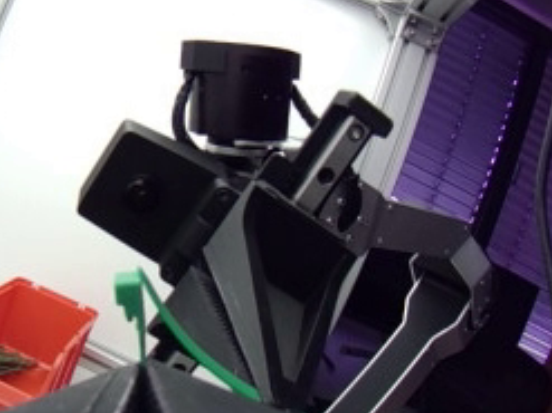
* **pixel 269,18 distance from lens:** 82cm
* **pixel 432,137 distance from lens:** 254cm
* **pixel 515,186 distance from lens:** 245cm
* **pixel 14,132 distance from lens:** 81cm
